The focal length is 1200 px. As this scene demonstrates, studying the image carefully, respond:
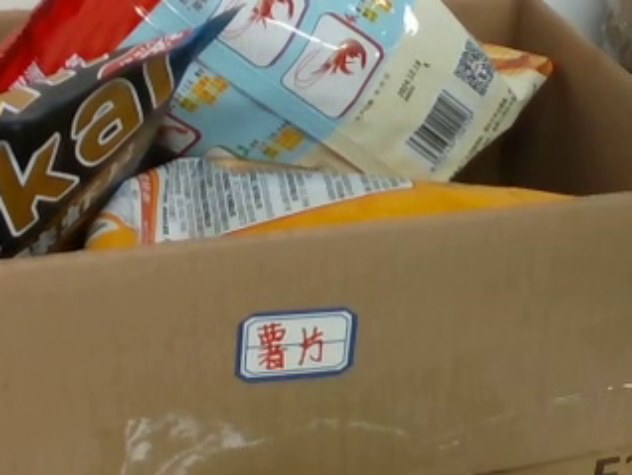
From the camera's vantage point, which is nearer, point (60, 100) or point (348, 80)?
point (60, 100)

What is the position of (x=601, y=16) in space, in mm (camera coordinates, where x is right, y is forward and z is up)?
(144, 597, 112)

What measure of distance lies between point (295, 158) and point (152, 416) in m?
0.15

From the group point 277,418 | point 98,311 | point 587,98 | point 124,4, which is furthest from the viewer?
point 587,98

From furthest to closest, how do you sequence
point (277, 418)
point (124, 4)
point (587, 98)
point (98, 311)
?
1. point (587, 98)
2. point (124, 4)
3. point (277, 418)
4. point (98, 311)

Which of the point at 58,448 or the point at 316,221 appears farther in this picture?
the point at 316,221

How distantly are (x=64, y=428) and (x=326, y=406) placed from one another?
0.08 metres

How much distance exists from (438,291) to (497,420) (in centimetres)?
6.4

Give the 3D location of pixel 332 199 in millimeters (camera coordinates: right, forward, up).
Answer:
(6, 438, 14)

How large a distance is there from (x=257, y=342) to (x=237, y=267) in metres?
0.03

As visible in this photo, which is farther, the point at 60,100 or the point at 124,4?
the point at 124,4

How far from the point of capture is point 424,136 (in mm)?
492

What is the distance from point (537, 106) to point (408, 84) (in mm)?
105

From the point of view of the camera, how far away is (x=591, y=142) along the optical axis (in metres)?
0.51

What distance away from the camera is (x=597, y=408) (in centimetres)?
43.2

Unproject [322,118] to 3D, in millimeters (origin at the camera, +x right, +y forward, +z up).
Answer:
(3, 476, 47)

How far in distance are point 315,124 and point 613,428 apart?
165 mm

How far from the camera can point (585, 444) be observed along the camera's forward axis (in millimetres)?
441

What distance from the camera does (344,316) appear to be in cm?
37.8

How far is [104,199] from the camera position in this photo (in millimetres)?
426

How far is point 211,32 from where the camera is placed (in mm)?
388

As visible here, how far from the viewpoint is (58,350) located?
0.36 metres

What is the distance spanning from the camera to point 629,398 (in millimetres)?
435
